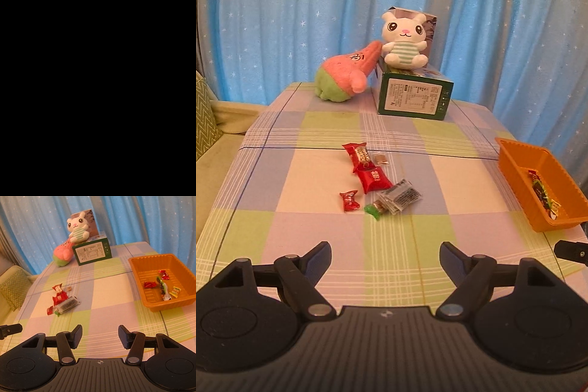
What's the range from the camera to the spot at (157,216)?
(A) 225cm
(B) 118cm
(C) 62cm
(D) 429cm
-> C
At what distance from the camera does the spot at (70,287) appear?
(A) 28cm
(B) 50cm
-> B
Please determine whether the spot at (29,315) is closer to the camera than the spot at (26,225).
(A) No
(B) Yes
-> B
how far away is the spot at (68,317) from the camera in this shot
(A) 38cm
(B) 81cm
-> A
Find the depth of the spot at (129,357).
(A) 9cm
(B) 6cm
-> B
Find the distance between the spot at (132,284) and the camera.
(A) 10cm
(B) 88cm
(C) 20cm
(D) 42cm
-> D
need distance the spot at (129,357) to the spot at (157,216)
(A) 95cm
(B) 46cm
(C) 22cm
(D) 196cm
-> A
